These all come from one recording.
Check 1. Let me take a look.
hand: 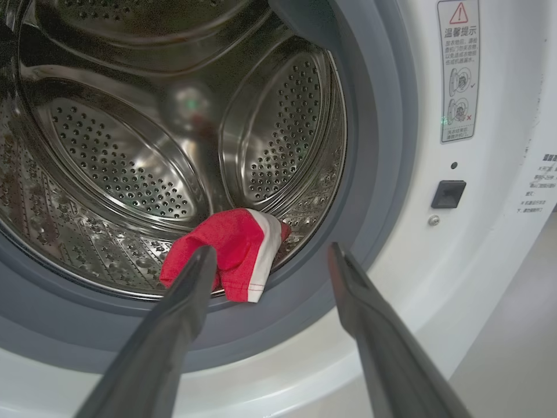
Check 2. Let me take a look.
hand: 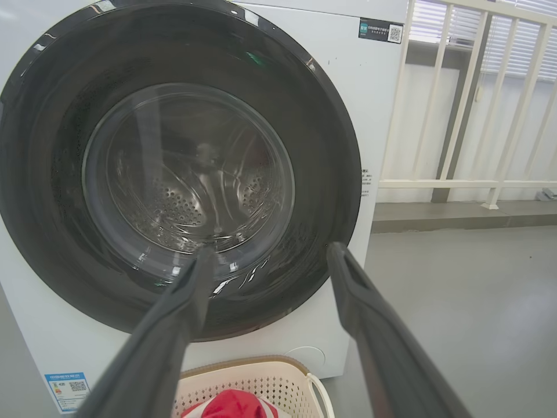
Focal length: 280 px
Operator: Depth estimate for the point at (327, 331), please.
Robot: 0.573 m
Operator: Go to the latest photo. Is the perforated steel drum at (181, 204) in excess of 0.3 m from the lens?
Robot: yes
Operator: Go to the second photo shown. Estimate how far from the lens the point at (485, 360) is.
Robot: 0.714 m
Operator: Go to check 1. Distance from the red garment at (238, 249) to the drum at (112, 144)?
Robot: 0.363 m
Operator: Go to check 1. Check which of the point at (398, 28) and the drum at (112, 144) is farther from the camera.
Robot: the drum at (112, 144)
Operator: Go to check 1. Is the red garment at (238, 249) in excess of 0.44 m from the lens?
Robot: no
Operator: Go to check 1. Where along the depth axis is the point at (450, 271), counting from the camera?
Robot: 0.237 m
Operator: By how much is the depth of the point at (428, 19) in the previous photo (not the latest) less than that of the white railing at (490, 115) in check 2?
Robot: 1.424 m
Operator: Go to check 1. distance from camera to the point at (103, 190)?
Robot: 0.519 m
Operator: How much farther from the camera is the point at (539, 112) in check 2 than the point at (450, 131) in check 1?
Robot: 1.419 m
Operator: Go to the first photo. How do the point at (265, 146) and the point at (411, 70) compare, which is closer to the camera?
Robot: the point at (411, 70)
